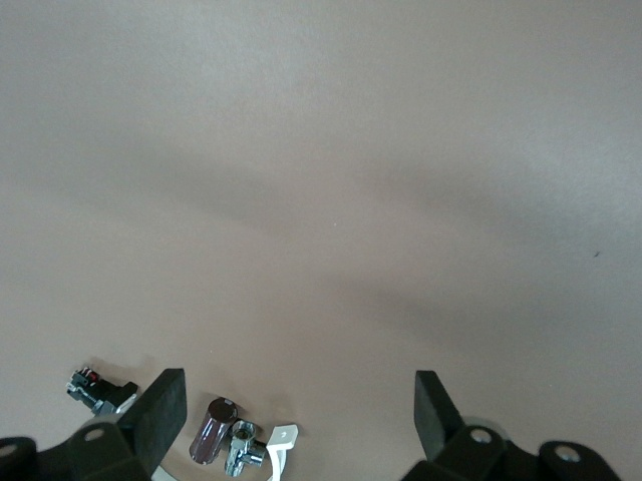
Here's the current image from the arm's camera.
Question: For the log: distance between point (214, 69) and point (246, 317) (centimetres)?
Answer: about 20.7 cm

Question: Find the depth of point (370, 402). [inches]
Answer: about 14.4 in

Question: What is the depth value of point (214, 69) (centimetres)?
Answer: about 28.9 cm

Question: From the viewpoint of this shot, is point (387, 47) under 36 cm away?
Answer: yes

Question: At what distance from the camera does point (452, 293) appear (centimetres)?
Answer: about 32.3 cm

